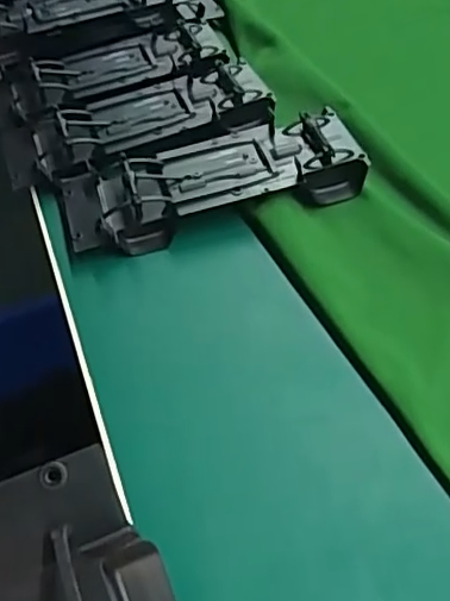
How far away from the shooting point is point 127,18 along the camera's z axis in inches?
22.74

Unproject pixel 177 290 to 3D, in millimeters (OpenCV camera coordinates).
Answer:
(-28, -6, 414)

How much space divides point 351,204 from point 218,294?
0.363ft

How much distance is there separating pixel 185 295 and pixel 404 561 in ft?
0.615

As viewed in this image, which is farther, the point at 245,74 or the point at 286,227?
the point at 245,74

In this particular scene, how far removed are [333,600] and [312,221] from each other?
0.742 feet

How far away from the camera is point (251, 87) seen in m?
0.500

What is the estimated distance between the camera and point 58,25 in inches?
22.33

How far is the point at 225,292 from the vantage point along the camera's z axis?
40.5 cm

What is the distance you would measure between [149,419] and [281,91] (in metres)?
0.285

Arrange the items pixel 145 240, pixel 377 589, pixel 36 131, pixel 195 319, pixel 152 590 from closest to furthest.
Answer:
pixel 152 590, pixel 377 589, pixel 195 319, pixel 145 240, pixel 36 131

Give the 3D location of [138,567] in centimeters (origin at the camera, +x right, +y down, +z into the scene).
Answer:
(-2.3, 7.0, 18.8)

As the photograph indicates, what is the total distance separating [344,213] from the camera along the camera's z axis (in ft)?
1.449

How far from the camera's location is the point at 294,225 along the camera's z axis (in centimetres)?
43.3

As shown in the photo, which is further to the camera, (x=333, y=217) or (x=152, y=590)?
(x=333, y=217)

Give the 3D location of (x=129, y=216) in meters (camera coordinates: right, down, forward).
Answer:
(-0.060, -0.053, 0.428)

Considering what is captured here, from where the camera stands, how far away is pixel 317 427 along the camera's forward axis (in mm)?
337

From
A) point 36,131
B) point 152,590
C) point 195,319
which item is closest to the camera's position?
point 152,590

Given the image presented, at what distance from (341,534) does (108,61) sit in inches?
16.06

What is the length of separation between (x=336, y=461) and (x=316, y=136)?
0.221 metres

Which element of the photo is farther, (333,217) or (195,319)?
(333,217)

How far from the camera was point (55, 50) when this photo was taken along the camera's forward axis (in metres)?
0.552

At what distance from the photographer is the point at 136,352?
1.250 feet
